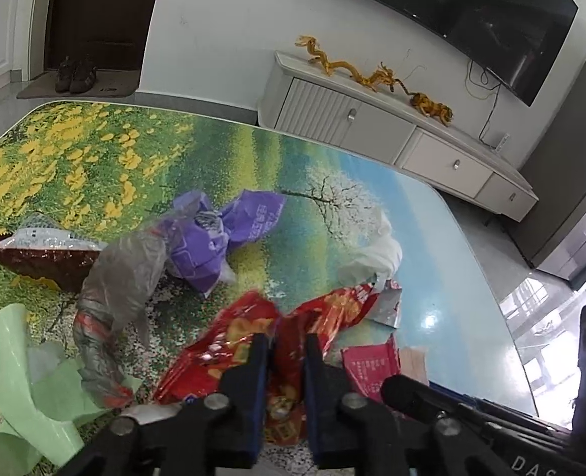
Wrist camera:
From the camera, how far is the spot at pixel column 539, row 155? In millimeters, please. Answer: 1613 mm
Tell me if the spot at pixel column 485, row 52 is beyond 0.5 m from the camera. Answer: yes
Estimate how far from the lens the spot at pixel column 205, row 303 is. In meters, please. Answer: 0.177 m
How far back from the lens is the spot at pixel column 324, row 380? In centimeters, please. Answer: 8.8 cm
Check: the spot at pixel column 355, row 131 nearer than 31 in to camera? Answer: no
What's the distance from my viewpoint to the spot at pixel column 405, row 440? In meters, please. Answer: 0.062 m
